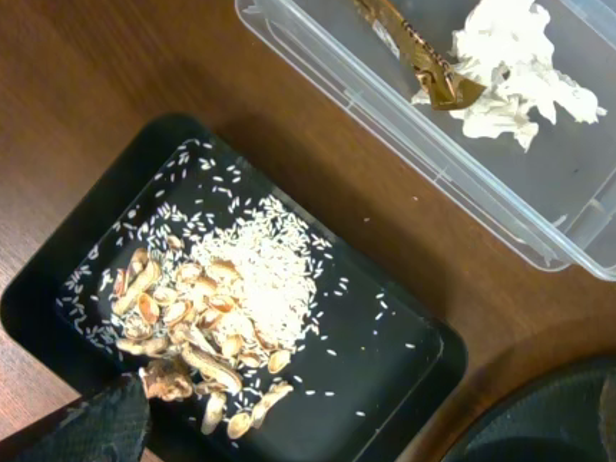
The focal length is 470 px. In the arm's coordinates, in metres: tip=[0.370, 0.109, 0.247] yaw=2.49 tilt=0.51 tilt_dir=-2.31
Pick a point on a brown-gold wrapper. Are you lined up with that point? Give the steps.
Brown-gold wrapper: at (454, 92)
Where the gripper would land: (359, 296)
Offset right in the picture ≈ 0.062 m
Offset up in the picture ≈ 0.142 m
Picture right, in the arm's axes = (cos(yaw), sin(yaw)) = (cos(2.49), sin(2.49)) = (-0.795, 0.606)
Picture up, in the arm's axes = (-sin(yaw), cos(yaw)) = (-0.606, -0.795)
Move = offset right × picture right + offset up × picture up = 0.062 × (-0.795, 0.606) + 0.142 × (-0.606, -0.795) = (-0.135, -0.075) m
Target = tip + move = (0.370, 0.109) + (-0.135, -0.075) = (0.235, 0.034) m
Distance to move = √((-0.135)² + (-0.075)²) = 0.154 m
Lined up (within 0.02 m)? 0.154 ≥ 0.02, so no
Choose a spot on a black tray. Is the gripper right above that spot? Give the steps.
Black tray: at (321, 446)
Where the gripper would land: (359, 296)
Offset right in the picture ≈ -0.027 m
Offset up in the picture ≈ -0.113 m
Picture right, in the arm's axes = (cos(yaw), sin(yaw)) = (cos(2.49), sin(2.49)) = (-0.795, 0.606)
Picture up, in the arm's axes = (-sin(yaw), cos(yaw)) = (-0.606, -0.795)
Move = offset right × picture right + offset up × picture up = -0.027 × (-0.795, 0.606) + (-0.113) × (-0.606, -0.795) = (0.090, 0.073) m
Target = tip + move = (0.370, 0.109) + (0.090, 0.073) = (0.460, 0.182) m
Distance to move = √(0.090² + 0.073²) = 0.116 m
Lined up (within 0.02 m)? 0.116 ≥ 0.02, so no
